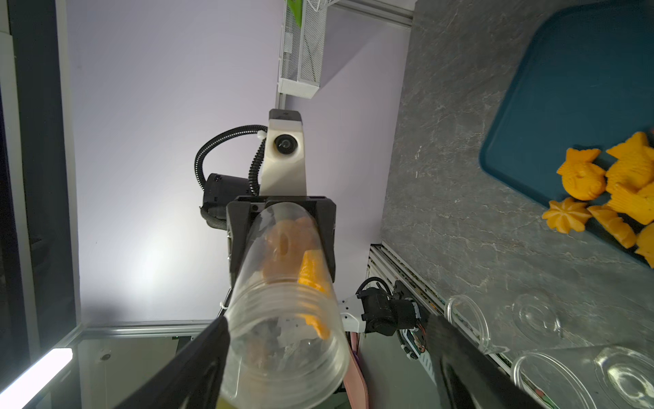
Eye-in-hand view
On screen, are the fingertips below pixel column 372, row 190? Yes.
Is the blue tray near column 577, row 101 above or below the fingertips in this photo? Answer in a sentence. The blue tray near column 577, row 101 appears above the fingertips in the photo.
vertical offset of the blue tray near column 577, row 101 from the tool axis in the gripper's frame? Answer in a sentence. In the end effector frame, the vertical misalignment between the approach axis and the blue tray near column 577, row 101 is 6.2 centimeters up.
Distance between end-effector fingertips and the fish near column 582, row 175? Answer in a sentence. The fish near column 582, row 175 sits 34.7 centimeters from the gripper's fingertips.
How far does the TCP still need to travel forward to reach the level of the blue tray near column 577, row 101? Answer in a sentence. In the gripper's forward direction, the gap from the tips to the blue tray near column 577, row 101 measures 24.7 centimeters.
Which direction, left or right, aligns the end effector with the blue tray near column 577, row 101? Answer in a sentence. The side of the gripper that the blue tray near column 577, row 101 is on is the right.
